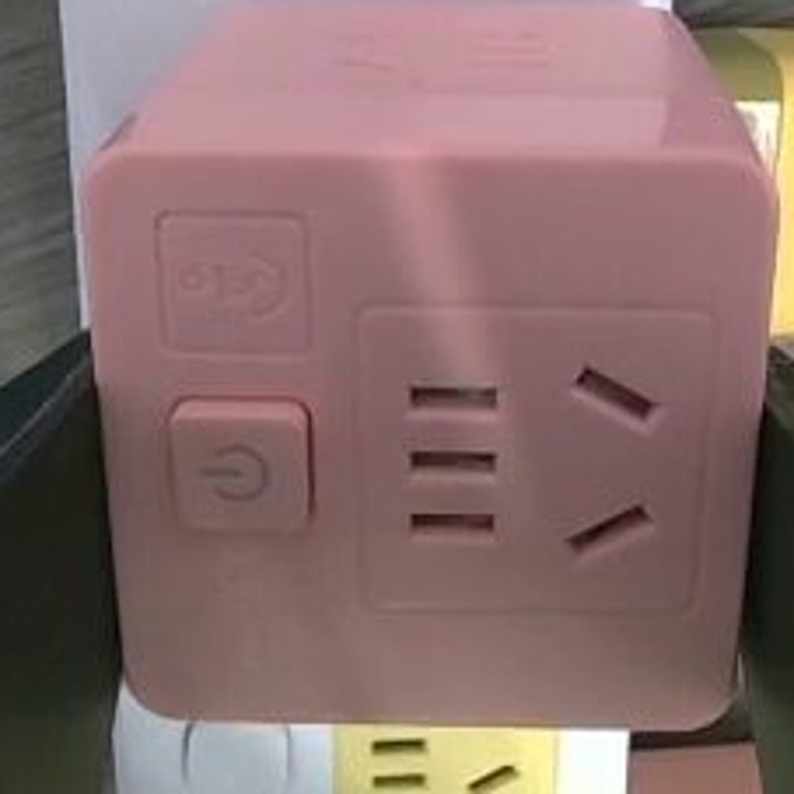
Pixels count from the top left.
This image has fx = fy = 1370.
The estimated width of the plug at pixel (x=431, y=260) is 2.2in.
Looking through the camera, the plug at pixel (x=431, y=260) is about 4.5in away.
